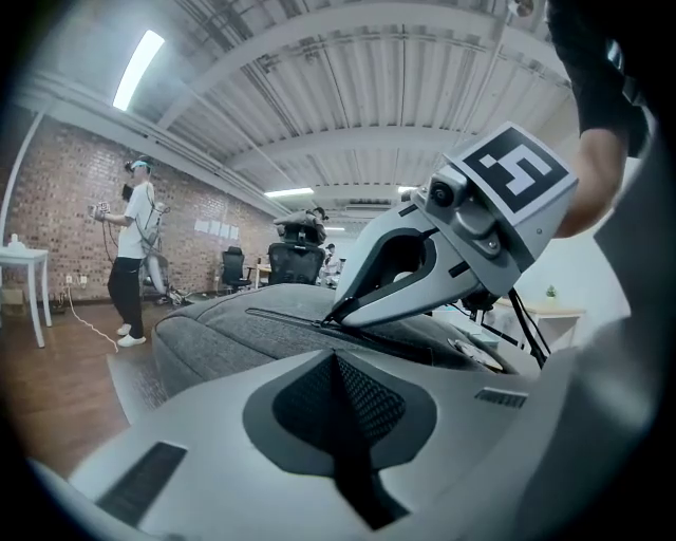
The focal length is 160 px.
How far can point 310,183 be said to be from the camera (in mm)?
3930

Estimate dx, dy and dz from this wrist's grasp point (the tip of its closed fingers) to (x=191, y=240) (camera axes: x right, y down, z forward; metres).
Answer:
(-2.798, -0.566, 2.352)

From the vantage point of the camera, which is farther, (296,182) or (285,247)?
(296,182)

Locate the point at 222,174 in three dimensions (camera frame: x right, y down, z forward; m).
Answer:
(-2.351, -1.919, 2.641)

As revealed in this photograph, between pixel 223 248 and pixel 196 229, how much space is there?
78.5 cm

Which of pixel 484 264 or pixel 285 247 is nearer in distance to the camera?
pixel 484 264

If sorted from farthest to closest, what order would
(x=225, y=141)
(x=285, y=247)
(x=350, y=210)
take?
(x=350, y=210) → (x=225, y=141) → (x=285, y=247)

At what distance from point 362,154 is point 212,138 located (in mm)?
2804

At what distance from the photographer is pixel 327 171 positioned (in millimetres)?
3334

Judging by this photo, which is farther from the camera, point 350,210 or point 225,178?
point 350,210

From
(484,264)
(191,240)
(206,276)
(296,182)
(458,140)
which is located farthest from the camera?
(296,182)

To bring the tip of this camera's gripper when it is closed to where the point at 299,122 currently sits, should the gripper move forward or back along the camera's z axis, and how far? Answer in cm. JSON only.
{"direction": "forward", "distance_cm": 177.0}

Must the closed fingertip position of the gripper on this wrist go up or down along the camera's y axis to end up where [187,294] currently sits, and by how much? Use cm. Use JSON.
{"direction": "down", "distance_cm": 46.6}

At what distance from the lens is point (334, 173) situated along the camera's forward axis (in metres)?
3.40

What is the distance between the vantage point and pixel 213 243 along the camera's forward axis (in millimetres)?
2972

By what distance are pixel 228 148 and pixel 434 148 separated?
360.5cm

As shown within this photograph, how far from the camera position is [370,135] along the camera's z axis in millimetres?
1896

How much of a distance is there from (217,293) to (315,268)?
2.98 metres

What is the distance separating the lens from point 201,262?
8.963 ft

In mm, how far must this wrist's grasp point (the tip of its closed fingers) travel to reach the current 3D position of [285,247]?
1323

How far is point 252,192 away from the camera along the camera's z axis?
3.56 m

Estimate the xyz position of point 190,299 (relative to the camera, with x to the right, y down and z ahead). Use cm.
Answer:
(-251.9, 57.5, 218.8)

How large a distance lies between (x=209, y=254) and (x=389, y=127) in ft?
13.31

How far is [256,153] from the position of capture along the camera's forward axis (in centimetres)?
240.3

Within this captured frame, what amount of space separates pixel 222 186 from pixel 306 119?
2.34 m

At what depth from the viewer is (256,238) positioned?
167.57 inches

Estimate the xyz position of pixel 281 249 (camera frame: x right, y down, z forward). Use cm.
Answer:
(-46.5, -14.6, 133.6)
